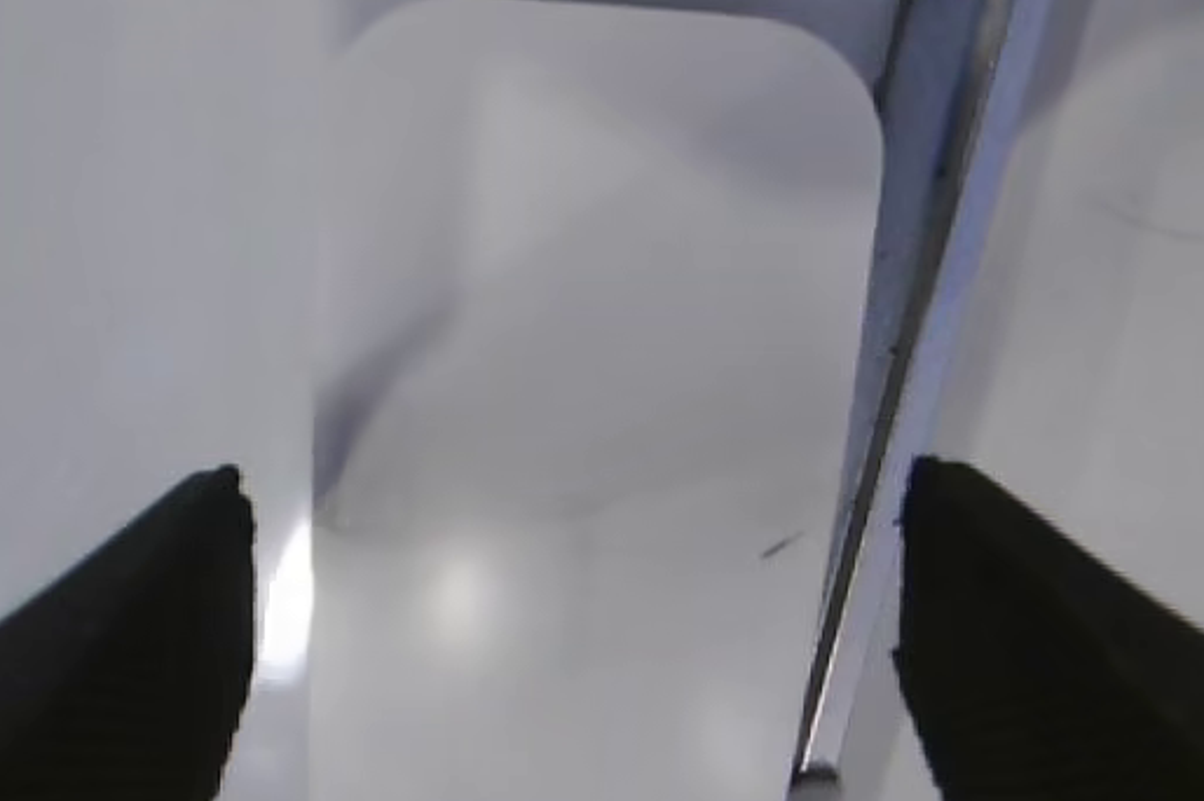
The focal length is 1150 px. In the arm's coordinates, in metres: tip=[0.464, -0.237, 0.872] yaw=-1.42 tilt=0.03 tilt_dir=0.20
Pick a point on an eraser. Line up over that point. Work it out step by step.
Eraser: at (589, 483)
Spot straight below the gripper: (567, 445)
Offset right in the picture ≈ 0.003 m
Offset up in the picture ≈ -0.006 m
Picture right, in the arm's axes = (cos(yaw), sin(yaw)) = (cos(-1.42), sin(-1.42)) = (0.150, -0.989)
Picture up, in the arm's axes = (-sin(yaw), cos(yaw)) = (0.989, 0.150)
Move = offset right × picture right + offset up × picture up = 0.003 × (0.150, -0.989) + (-0.006) × (0.989, 0.150) = (-0.005, -0.004) m
Target = tip + move = (0.464, -0.237) + (-0.005, -0.004) = (0.459, -0.241) m
Length of the move = √((-0.005)² + (-0.004)²) = 0.006 m
Already lined up (within 0.02 m)? 0.006 < 0.02, so yes
